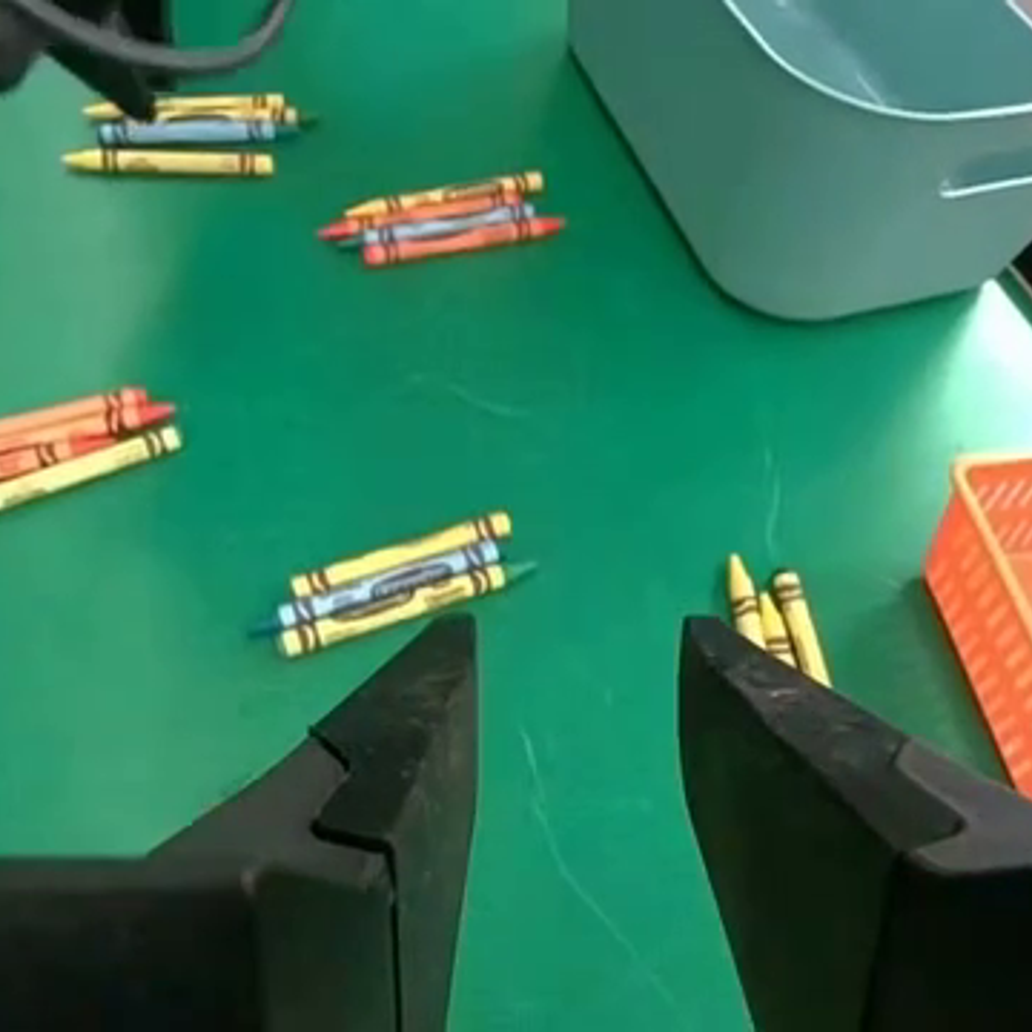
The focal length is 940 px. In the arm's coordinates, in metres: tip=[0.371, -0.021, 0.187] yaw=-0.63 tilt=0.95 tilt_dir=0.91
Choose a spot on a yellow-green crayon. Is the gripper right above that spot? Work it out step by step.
Yellow-green crayon: at (402, 606)
Going straight down, the gripper lands at: (507, 945)
Offset right in the picture ≈ -0.036 m
Offset up in the picture ≈ 0.104 m
Picture right, in the arm's axes = (cos(yaw), sin(yaw)) = (cos(-0.63), sin(-0.63)) = (0.808, -0.589)
Picture up, in the arm's axes = (-sin(yaw), cos(yaw)) = (0.589, 0.808)
Move = offset right × picture right + offset up × picture up = -0.036 × (0.808, -0.589) + 0.104 × (0.589, 0.808) = (0.032, 0.105) m
Goal = tip + move = (0.371, -0.021) + (0.032, 0.105) = (0.403, 0.084) m
Length of the move = √(0.032² + 0.105²) = 0.110 m
Lined up (within 0.02 m)? 0.110 ≥ 0.02, so no
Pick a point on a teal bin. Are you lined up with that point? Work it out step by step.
Teal bin: at (872, 139)
Going straight down, the gripper lands at: (507, 945)
Offset right in the picture ≈ 0.113 m
Offset up in the picture ≈ 0.226 m
Picture right, in the arm's axes = (cos(yaw), sin(yaw)) = (cos(-0.63), sin(-0.63)) = (0.808, -0.589)
Picture up, in the arm's axes = (-sin(yaw), cos(yaw)) = (0.589, 0.808)
Move = offset right × picture right + offset up × picture up = 0.113 × (0.808, -0.589) + 0.226 × (0.589, 0.808) = (0.224, 0.116) m
Goal = tip + move = (0.371, -0.021) + (0.224, 0.116) = (0.595, 0.095) m
Length of the move = √(0.224² + 0.116²) = 0.252 m
Lined up (within 0.02 m)? 0.252 ≥ 0.02, so no
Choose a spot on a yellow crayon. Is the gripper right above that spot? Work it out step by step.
Yellow crayon: at (485, 528)
Going straight down, the gripper lands at: (507, 945)
Offset right in the picture ≈ -0.009 m
Offset up in the picture ≈ 0.136 m
Picture right, in the arm's axes = (cos(yaw), sin(yaw)) = (cos(-0.63), sin(-0.63)) = (0.808, -0.589)
Picture up, in the arm's axes = (-sin(yaw), cos(yaw)) = (0.589, 0.808)
Move = offset right × picture right + offset up × picture up = -0.009 × (0.808, -0.589) + 0.136 × (0.589, 0.808) = (0.073, 0.115) m
Goal = tip + move = (0.371, -0.021) + (0.073, 0.115) = (0.444, 0.094) m
Length of the move = √(0.073² + 0.115²) = 0.136 m
Lined up (within 0.02 m)? 0.136 ≥ 0.02, so no
